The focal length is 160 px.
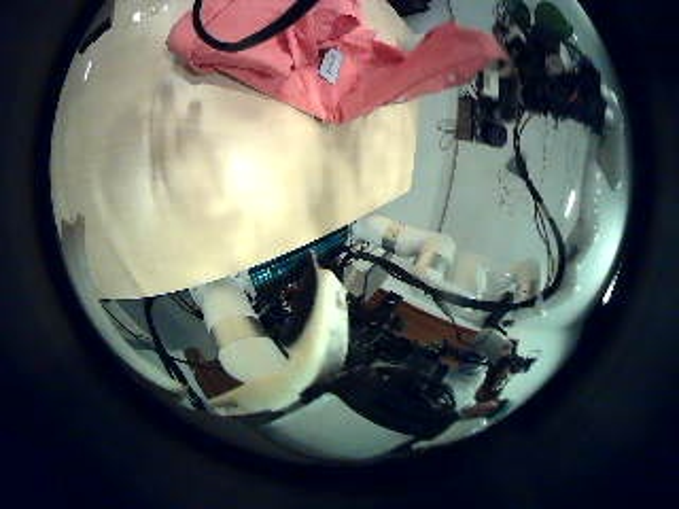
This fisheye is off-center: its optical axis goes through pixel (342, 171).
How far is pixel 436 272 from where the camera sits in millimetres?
299

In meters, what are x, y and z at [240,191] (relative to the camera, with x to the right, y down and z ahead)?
(-0.156, 0.031, 0.221)

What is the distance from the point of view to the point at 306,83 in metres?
0.245

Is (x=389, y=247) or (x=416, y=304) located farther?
(x=416, y=304)

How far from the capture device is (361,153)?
42.5 cm

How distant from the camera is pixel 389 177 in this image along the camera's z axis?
1.867 feet

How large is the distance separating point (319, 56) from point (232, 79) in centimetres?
16.0

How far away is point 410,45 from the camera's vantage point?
18.76 inches

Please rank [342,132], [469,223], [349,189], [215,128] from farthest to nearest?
[469,223], [349,189], [342,132], [215,128]

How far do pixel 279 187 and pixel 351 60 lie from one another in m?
0.305

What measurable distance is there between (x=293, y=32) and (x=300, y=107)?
123 millimetres

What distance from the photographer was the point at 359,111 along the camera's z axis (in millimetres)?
274

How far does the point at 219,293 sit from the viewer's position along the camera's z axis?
184 mm

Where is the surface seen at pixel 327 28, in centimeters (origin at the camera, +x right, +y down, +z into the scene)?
(-2.5, -25.1, 21.9)

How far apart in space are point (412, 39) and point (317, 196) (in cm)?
66.0

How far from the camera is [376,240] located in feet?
1.506

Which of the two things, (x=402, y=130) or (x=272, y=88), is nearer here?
(x=272, y=88)

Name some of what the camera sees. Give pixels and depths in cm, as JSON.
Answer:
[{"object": "garment", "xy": [319, 47], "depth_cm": 23.7}]
